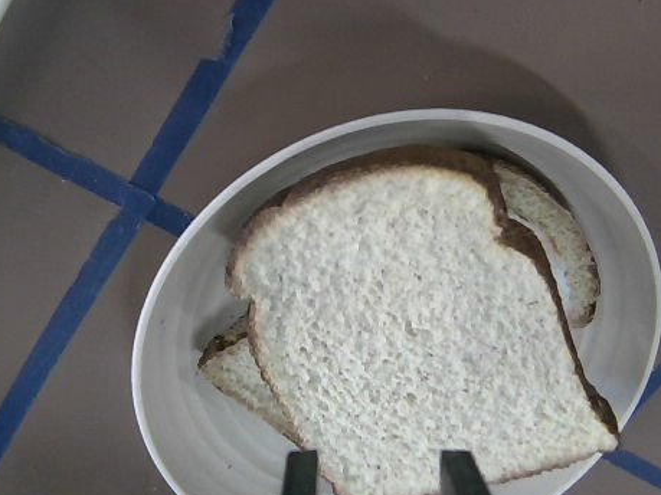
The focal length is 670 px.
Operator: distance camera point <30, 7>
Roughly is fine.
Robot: Close to 20 centimetres.
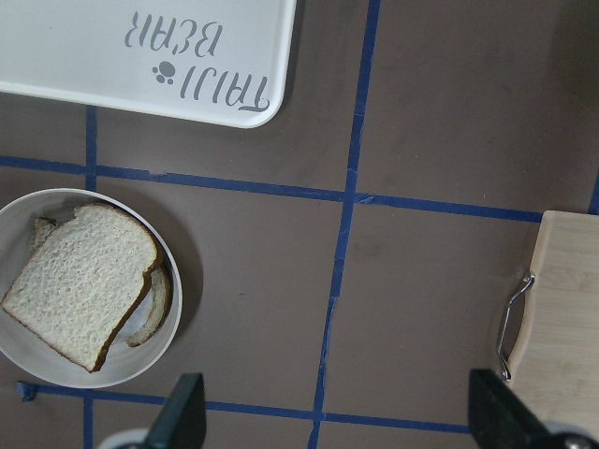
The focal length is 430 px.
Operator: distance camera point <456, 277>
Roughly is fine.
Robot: Close to 43 centimetres.
